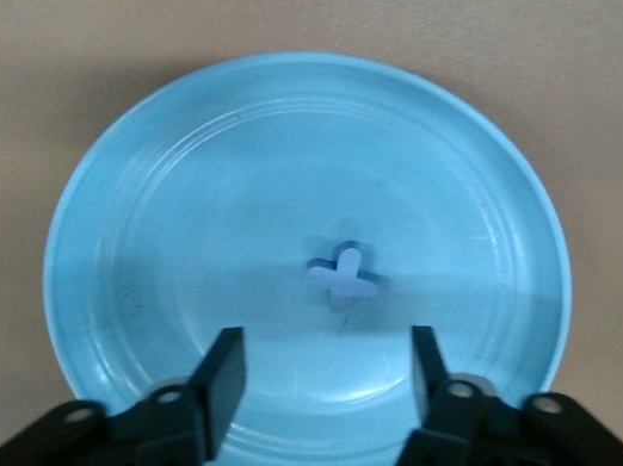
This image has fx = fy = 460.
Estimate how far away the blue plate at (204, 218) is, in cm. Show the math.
True size ≈ 18.9 cm
Opposite edges: (45, 258), (567, 258)
Size in the image = 567 - 45 = 522 px
Distance from the camera = focal length × true size / size in the image = 460 × 18.9 / 522 = 16.7 cm
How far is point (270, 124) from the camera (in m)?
0.172
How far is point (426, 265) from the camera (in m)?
0.189
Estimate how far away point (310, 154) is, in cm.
17.7
